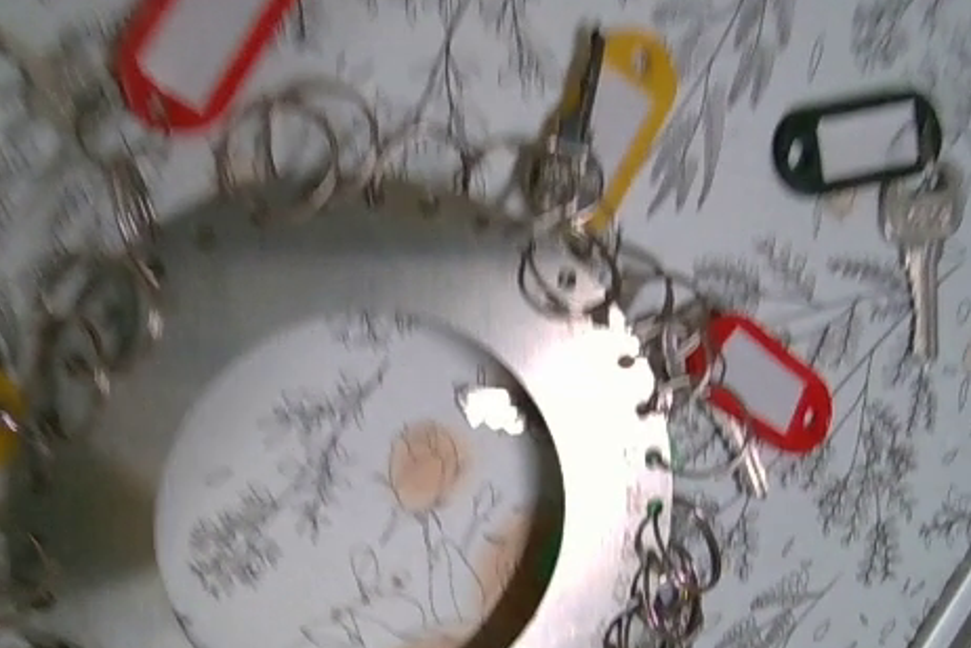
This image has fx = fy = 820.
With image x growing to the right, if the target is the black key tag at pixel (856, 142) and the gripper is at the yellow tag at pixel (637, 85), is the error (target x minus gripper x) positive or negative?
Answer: Positive.
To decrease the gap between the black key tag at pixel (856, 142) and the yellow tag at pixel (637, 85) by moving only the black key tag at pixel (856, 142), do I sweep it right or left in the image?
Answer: Left.
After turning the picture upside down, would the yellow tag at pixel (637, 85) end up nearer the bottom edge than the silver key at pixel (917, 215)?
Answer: Yes.
